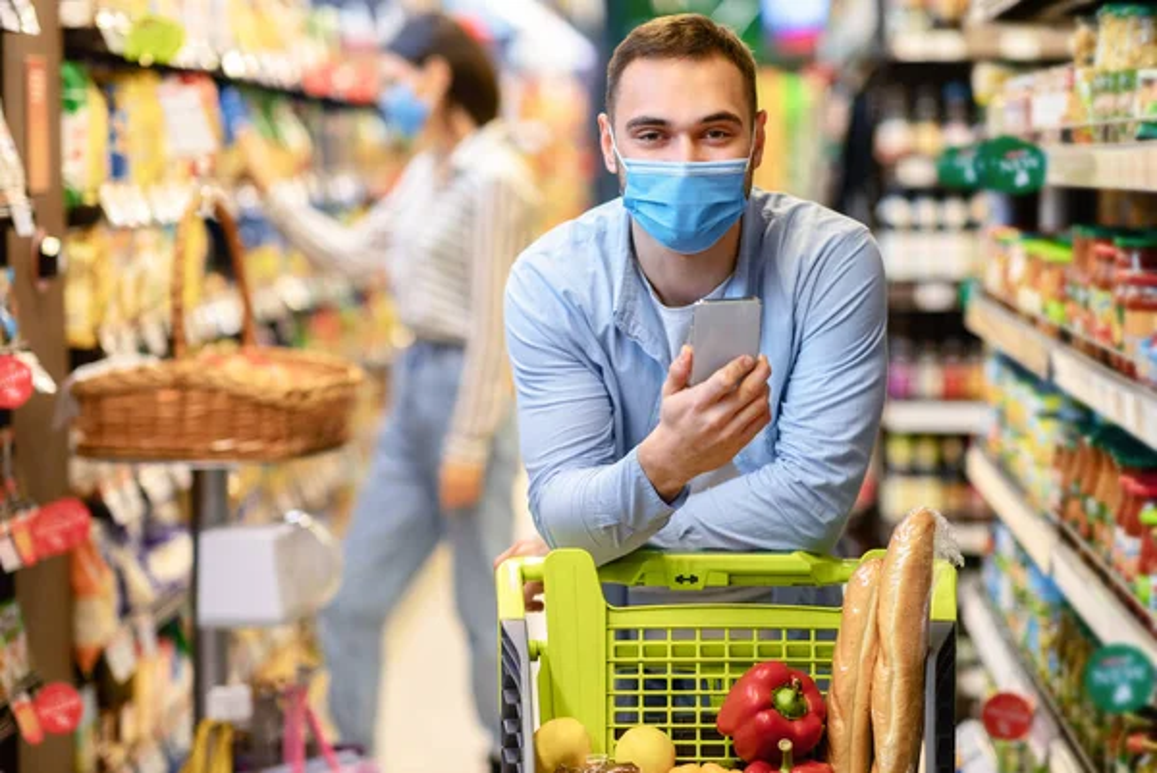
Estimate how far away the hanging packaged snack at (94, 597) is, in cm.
381.2
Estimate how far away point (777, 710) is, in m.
2.045
